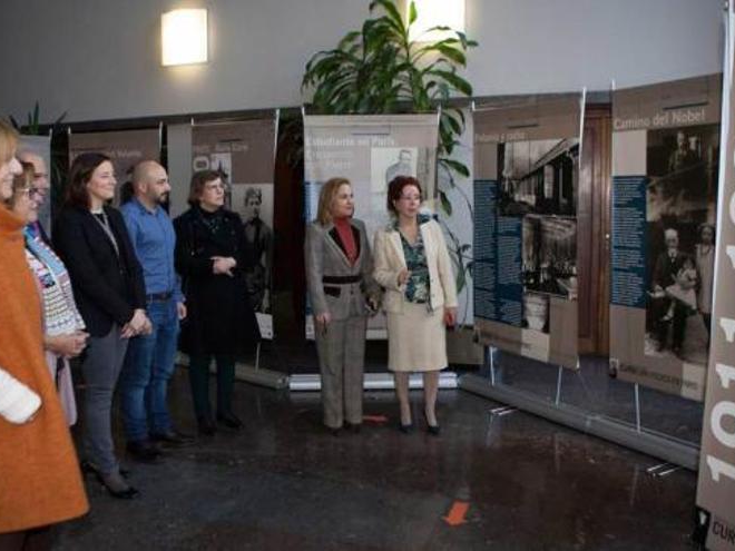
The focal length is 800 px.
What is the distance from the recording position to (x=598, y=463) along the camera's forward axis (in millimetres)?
4198

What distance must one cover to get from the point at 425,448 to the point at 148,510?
1.59 meters

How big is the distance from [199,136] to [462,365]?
8.94 ft

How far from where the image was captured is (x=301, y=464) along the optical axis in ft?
13.9

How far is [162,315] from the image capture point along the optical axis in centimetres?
416

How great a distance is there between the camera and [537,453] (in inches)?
172

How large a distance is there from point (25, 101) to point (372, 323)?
16.2ft

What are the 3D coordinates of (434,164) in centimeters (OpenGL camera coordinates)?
(46, 77, -551)

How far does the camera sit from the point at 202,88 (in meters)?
7.25

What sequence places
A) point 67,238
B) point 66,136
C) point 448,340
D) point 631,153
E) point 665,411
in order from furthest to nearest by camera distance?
1. point 66,136
2. point 448,340
3. point 665,411
4. point 631,153
5. point 67,238

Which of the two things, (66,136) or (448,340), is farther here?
(66,136)

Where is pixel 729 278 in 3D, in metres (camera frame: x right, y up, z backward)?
(1.23, -0.01, -2.70)

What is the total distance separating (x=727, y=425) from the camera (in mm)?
2721

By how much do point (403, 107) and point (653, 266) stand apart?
2737 mm

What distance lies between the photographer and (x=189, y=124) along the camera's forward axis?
272 inches

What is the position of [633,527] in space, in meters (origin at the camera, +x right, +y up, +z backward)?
(1.13, -1.07, -3.39)

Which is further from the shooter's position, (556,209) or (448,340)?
(448,340)

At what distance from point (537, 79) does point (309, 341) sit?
297cm

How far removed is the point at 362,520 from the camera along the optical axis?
3.46m

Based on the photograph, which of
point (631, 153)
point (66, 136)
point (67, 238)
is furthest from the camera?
point (66, 136)

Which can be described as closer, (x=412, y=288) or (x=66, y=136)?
(x=412, y=288)

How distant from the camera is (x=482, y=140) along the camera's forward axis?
521cm

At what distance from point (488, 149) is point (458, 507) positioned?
8.04ft
